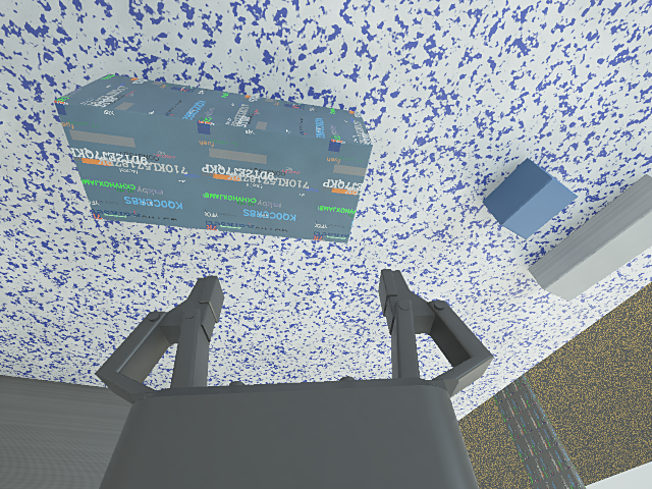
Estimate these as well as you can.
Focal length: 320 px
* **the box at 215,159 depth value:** 0.204 meters
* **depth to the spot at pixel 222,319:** 0.408 meters
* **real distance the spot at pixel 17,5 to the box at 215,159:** 0.158 meters
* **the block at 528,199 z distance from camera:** 0.268 meters
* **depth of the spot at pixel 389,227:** 0.328 meters
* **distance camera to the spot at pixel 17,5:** 0.204 meters
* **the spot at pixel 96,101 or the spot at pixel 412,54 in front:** the spot at pixel 96,101
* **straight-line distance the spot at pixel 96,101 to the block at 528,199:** 0.314 meters
